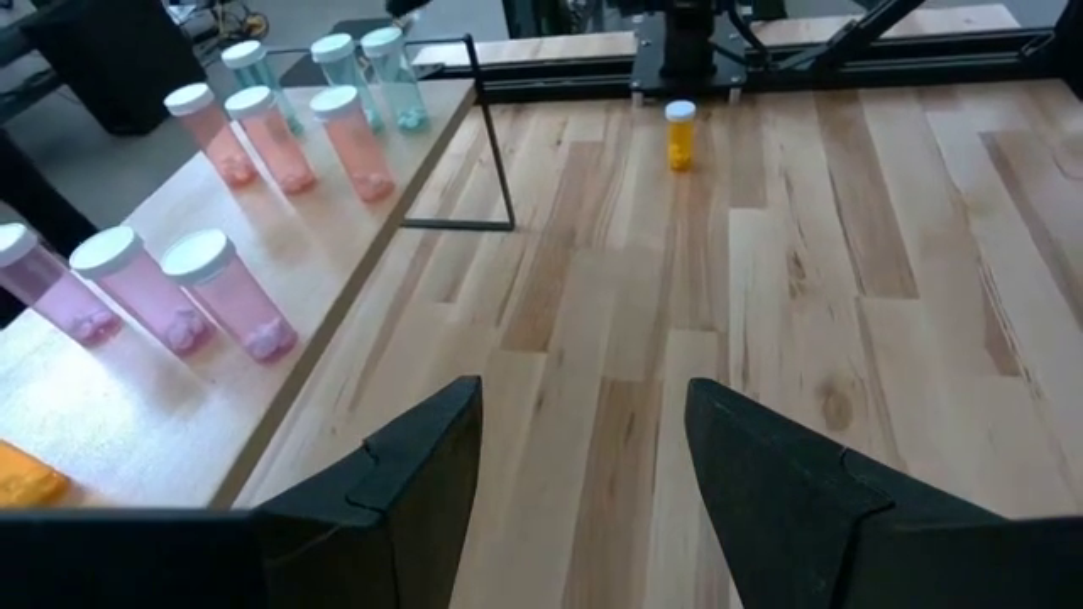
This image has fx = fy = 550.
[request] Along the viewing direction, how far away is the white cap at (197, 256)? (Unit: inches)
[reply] 8.2 in
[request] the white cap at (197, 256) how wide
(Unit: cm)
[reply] 2.5 cm
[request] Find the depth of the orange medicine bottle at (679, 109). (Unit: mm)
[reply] 501 mm
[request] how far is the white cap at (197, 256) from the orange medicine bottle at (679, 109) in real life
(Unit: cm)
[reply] 42.2 cm
